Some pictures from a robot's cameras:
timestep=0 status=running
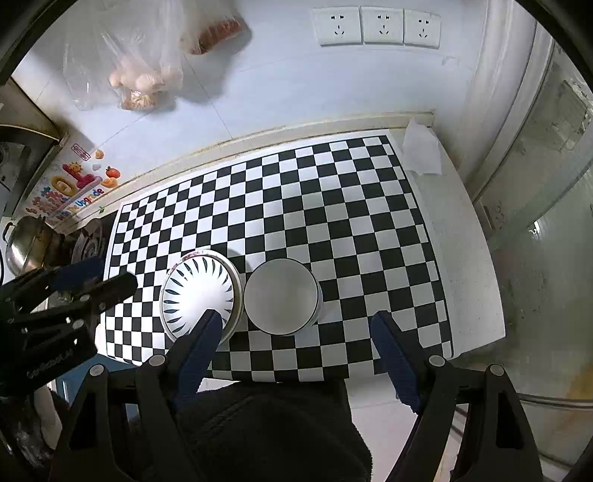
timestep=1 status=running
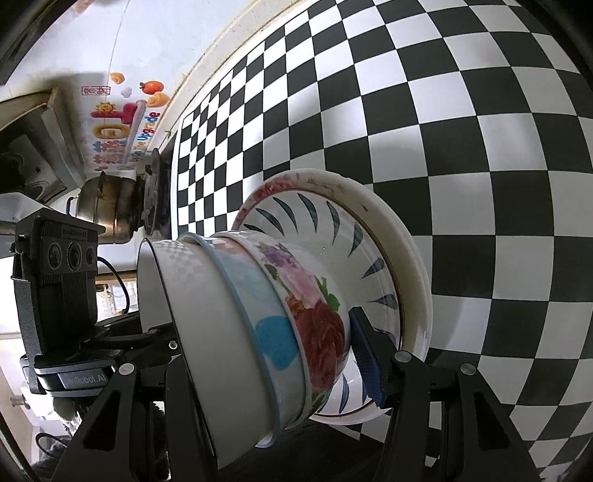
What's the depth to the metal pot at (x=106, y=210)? 553 mm
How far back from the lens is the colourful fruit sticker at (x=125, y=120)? 429 mm
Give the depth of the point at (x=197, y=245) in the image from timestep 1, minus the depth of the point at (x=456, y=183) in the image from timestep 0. -306 mm
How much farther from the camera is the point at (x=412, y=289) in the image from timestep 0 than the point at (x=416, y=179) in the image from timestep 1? 227 mm
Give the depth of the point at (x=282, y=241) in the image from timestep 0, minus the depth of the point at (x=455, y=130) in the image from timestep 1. 336 mm
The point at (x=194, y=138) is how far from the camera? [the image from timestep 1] 361 mm
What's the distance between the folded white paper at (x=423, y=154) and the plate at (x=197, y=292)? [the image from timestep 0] 543 mm
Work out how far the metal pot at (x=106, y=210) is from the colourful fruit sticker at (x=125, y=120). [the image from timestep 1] 299 mm
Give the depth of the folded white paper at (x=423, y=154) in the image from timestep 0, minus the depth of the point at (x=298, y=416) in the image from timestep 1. 337 mm
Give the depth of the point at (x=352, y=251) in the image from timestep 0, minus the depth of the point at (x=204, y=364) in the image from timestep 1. 334 mm
